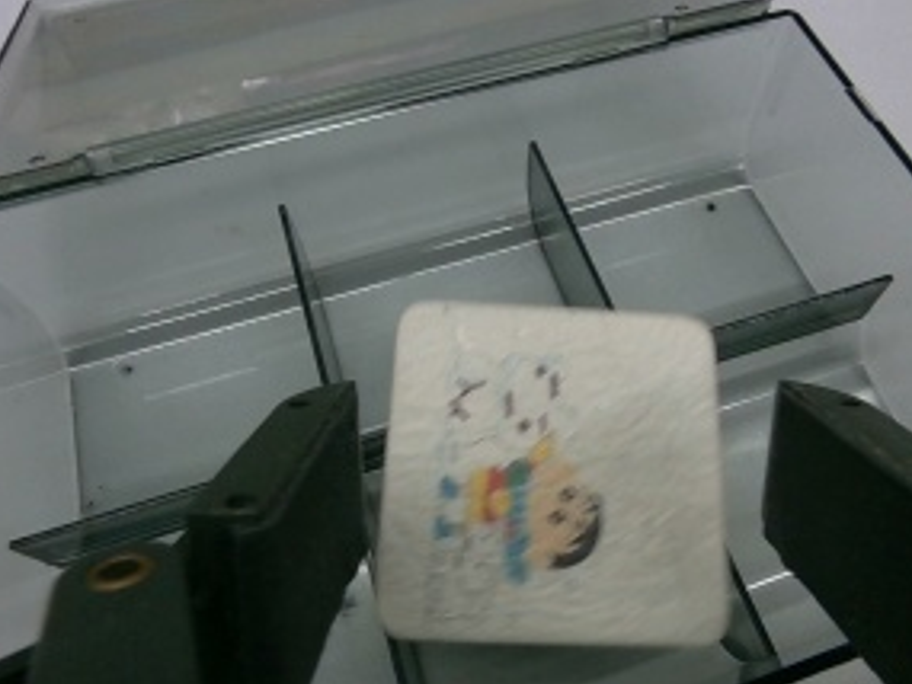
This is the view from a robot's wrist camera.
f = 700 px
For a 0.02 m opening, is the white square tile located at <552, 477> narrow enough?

No

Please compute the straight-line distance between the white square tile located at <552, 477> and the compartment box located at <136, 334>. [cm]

12.3 cm

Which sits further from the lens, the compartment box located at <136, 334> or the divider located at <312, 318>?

The compartment box

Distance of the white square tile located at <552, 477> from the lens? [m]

0.093 m

